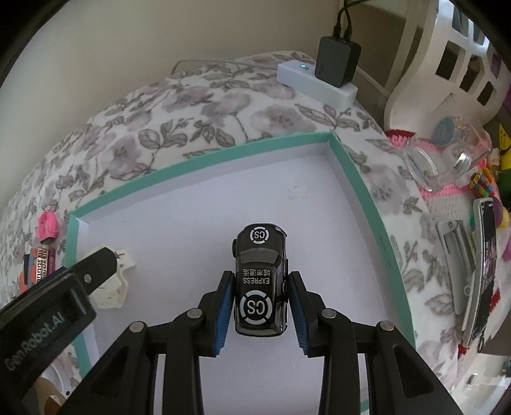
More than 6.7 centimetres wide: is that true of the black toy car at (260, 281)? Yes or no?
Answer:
No
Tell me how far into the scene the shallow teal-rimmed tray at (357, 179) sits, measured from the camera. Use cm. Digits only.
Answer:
14.7
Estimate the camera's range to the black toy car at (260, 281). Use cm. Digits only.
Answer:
10.3
